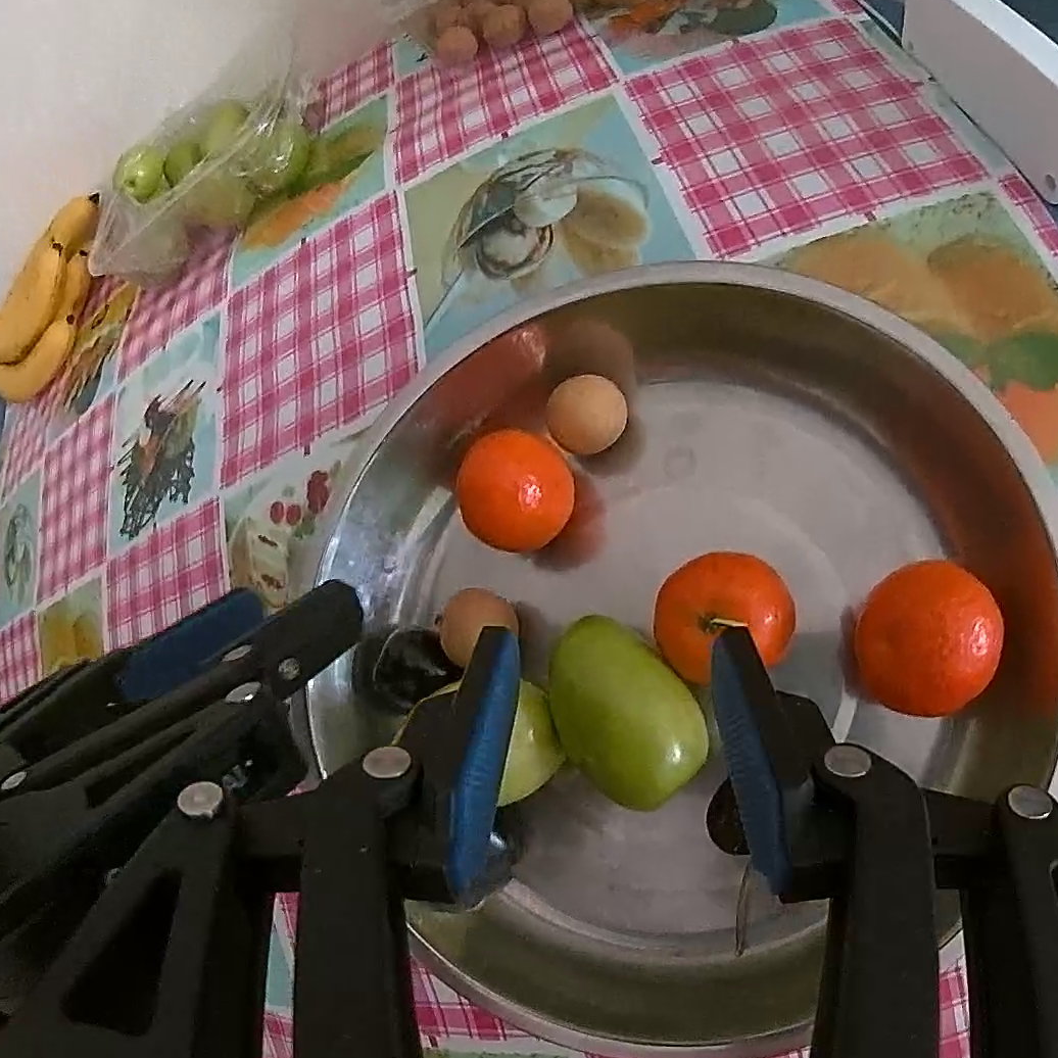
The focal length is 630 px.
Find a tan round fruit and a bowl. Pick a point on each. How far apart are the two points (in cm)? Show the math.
Tan round fruit: pixel (473, 610), depth ≈ 18.3 cm
Bowl: pixel (803, 430), depth ≈ 18.5 cm
Difference in the image plane ≈ 11.4 cm
Depth difference = 18.5 - 18.3 = 0.2 cm
Distance = sqrt(difference in the image plane^2 + depth difference^2) = sqrt(11.4^2 + 0.2^2) = 11.4 cm
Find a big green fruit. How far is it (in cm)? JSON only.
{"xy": [626, 720], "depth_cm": 14.7}
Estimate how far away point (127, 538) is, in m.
0.280
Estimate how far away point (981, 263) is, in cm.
18.5
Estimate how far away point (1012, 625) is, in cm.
14.0
